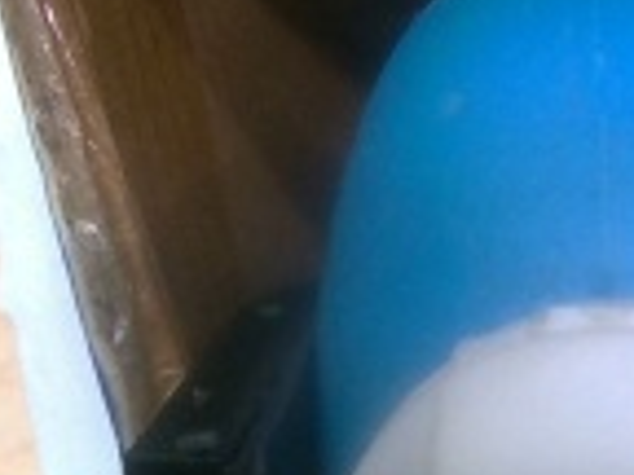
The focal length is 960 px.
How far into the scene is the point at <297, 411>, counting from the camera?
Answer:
3.2 inches
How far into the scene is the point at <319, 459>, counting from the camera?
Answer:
3.3 inches
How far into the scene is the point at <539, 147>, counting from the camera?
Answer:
3.0 inches
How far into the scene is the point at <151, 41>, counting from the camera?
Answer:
4.2 inches
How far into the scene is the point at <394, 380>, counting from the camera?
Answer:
3.0 inches
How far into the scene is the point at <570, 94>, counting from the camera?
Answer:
3.0 inches
